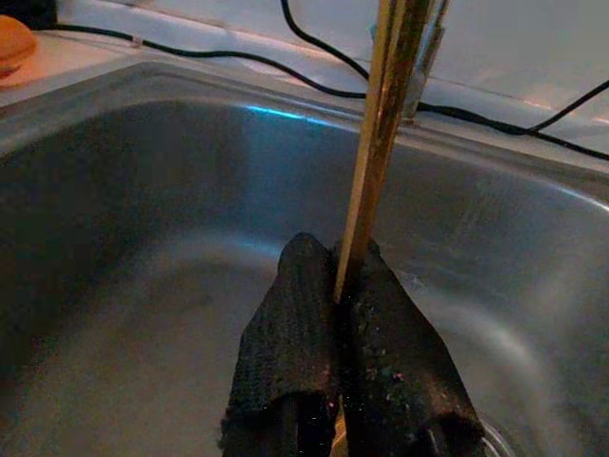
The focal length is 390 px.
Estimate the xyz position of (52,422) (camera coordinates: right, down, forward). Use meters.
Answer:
(-0.173, 0.137, 0.264)

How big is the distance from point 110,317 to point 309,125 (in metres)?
0.241

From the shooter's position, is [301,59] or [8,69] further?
[301,59]

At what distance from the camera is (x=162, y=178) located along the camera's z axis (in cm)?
34.0

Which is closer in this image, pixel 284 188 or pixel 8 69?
pixel 8 69

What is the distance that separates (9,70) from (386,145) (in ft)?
1.068

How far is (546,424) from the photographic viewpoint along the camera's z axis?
0.326 m

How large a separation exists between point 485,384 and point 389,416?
37.3cm

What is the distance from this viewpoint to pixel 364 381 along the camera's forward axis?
61 millimetres

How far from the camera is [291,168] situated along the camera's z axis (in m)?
0.374

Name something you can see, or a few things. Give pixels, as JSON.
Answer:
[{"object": "thin brass-coloured utensil handle", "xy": [376, 143]}]

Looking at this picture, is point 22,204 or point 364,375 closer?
point 364,375

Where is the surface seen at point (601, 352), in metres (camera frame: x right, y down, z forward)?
(0.249, 0.107, 0.315)

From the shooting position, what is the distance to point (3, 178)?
0.214m

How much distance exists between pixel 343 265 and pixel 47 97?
0.298 metres

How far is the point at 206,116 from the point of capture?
343 mm

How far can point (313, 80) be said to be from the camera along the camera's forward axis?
408 millimetres

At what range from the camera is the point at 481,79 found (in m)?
0.397
